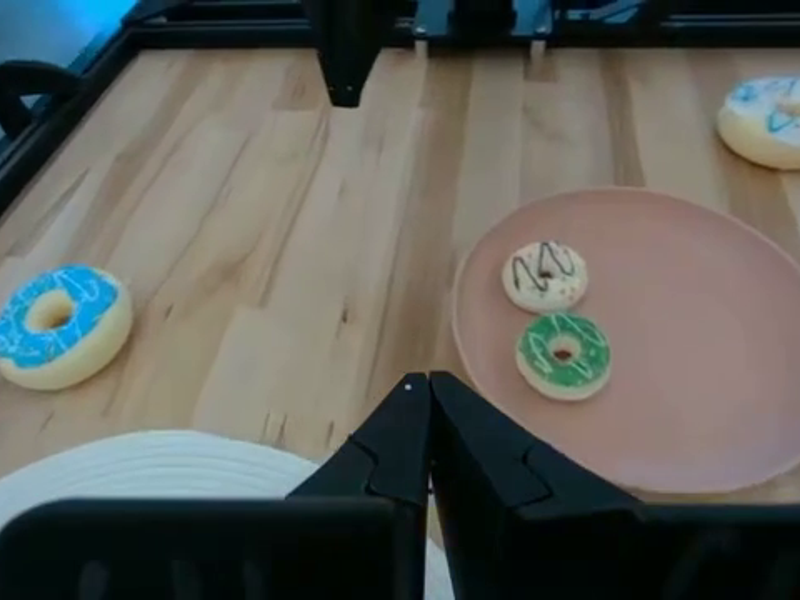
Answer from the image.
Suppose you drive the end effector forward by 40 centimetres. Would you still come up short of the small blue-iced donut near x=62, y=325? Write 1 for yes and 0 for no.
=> 0
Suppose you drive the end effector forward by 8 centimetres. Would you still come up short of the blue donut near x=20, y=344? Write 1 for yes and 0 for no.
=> 1
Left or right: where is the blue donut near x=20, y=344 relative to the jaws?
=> Left.
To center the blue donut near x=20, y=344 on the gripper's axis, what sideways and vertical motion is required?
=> 22.0 centimetres to the left; 7.1 centimetres down.
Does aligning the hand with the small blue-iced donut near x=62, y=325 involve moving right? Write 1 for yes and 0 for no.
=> 0
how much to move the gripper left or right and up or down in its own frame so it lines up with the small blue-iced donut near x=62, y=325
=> 20.3 centimetres to the left; 6.6 centimetres down.
